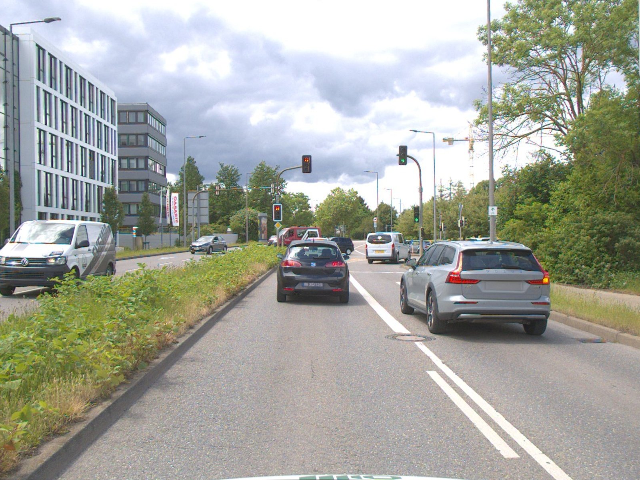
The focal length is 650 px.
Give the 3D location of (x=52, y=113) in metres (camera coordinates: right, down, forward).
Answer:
(-24.84, -11.20, 59.79)

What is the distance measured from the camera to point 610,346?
9.47m

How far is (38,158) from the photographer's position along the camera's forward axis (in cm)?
5614

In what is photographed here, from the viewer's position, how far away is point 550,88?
2571 cm

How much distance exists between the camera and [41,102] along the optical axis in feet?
187

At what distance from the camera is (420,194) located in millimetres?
34447

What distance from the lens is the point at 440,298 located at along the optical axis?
407 inches

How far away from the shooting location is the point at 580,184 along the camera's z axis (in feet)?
91.8

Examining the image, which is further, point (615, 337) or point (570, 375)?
point (615, 337)

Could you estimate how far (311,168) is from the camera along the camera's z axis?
4343cm

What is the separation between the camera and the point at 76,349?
5997 millimetres

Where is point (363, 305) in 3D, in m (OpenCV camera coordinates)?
(0.99, 1.44, 14.84)

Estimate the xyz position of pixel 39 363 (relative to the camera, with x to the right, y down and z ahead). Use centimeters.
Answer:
(-230, 97, 531)

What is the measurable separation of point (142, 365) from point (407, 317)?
7.10 metres

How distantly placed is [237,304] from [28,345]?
27.8 feet

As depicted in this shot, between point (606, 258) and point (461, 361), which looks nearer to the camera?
point (461, 361)

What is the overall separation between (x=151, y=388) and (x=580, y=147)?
26234 millimetres

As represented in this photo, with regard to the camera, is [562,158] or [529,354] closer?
[529,354]

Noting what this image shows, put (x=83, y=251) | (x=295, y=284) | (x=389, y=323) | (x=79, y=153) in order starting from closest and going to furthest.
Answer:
(x=389, y=323)
(x=295, y=284)
(x=83, y=251)
(x=79, y=153)

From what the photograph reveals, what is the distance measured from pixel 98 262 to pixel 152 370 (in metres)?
12.8

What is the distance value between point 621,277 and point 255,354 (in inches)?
825

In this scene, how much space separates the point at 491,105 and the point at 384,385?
72.7 feet

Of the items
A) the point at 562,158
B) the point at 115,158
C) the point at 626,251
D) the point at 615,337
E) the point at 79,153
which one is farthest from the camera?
the point at 115,158
